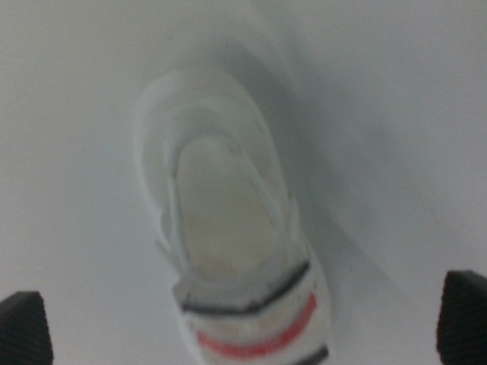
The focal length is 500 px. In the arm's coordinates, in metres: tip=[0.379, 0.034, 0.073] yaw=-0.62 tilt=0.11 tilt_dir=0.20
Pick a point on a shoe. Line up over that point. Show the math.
Shoe: at (233, 275)
Spot straight below the gripper: (221, 225)
Offset right in the image ≈ 0.004 m
Offset up in the image ≈ -0.019 m
Image right, in the arm's axes = (cos(yaw), sin(yaw)) = (cos(-0.62), sin(-0.62)) = (0.814, -0.581)
Image up, in the arm's axes = (-sin(yaw), cos(yaw)) = (0.581, 0.814)
Move = offset right × image right + offset up × image up = 0.004 × (0.814, -0.581) + (-0.019) × (0.581, 0.814) = (-0.008, -0.018) m
New position = tip + move = (0.379, 0.034) + (-0.008, -0.018) = (0.371, 0.016) m
Length of the move = √((-0.008)² + (-0.018)²) = 0.01970 m
Already lined up (within 0.02 m)? 0.01970 < 0.02, so yes
